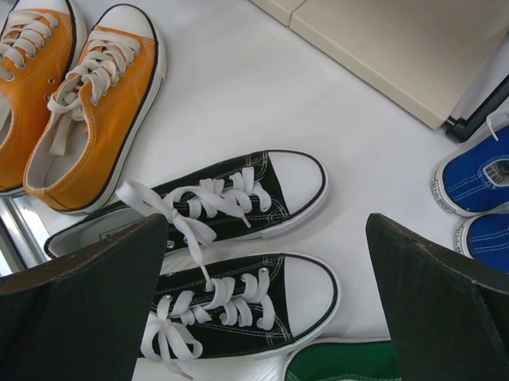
Between the black shoe at (263, 304) and the orange shoe at (99, 106), the one closer to the gripper's fingertips is the black shoe.
To get to the spot where the green shoe at (330, 359) is, the black shoe at (263, 304) should go, by the camera's axes, 0.056 m to the right, 0.047 m down and 0.001 m forward.
